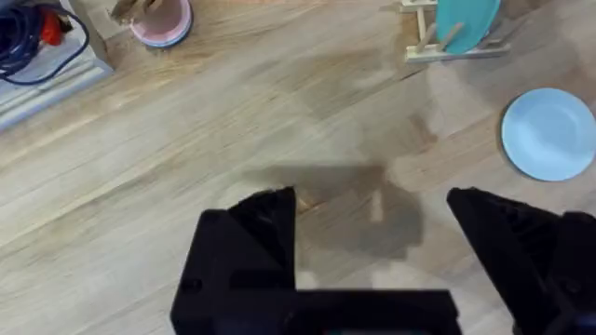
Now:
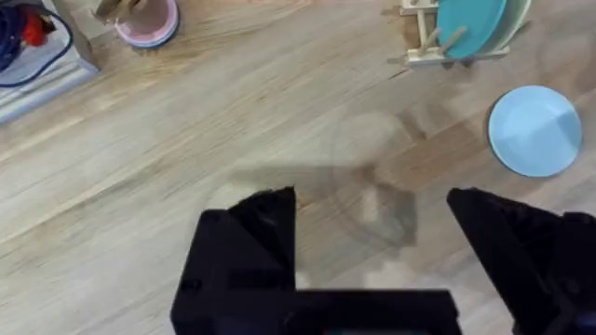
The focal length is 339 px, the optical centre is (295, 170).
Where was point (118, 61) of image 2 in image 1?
[133, 61]
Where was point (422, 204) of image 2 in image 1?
[432, 206]
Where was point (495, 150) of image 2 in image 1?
[508, 153]
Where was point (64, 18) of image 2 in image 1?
[81, 18]
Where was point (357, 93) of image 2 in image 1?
[368, 94]
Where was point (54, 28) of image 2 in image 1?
[71, 28]
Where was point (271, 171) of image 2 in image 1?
[281, 171]
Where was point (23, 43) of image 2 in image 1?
[41, 42]
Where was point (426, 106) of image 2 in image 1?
[438, 108]
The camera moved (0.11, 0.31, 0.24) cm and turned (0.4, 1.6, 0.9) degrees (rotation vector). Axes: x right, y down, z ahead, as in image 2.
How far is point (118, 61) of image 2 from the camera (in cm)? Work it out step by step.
Match in image 1: (133, 61)
Lens distortion: small
Without the rotation = (133, 61) rotated by (-0.4, -1.6, -0.9) degrees = (120, 65)
Shift in y = 65 − 61 = 4 px, too small to triangulate
Depth by eye ≈ 43.3 cm
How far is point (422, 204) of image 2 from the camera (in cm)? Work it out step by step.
Match in image 1: (432, 206)
Lens distortion: small
Without the rotation = (432, 206) rotated by (-0.4, -1.6, -0.9) degrees = (422, 206)
Shift in y = 206 − 204 = 2 px, too small to triangulate
Depth by eye ≈ 41.6 cm
